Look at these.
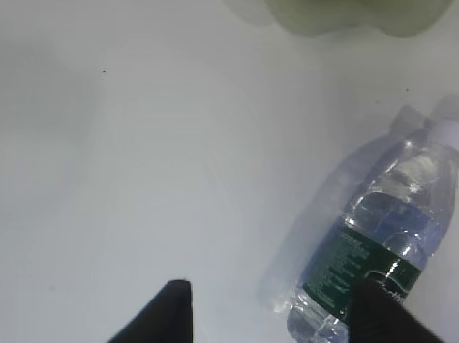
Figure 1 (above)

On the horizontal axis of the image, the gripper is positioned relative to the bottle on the left.
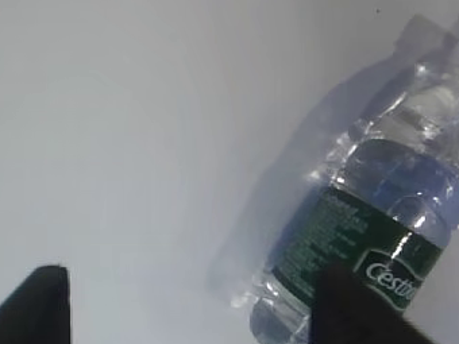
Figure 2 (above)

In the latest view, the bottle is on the right.
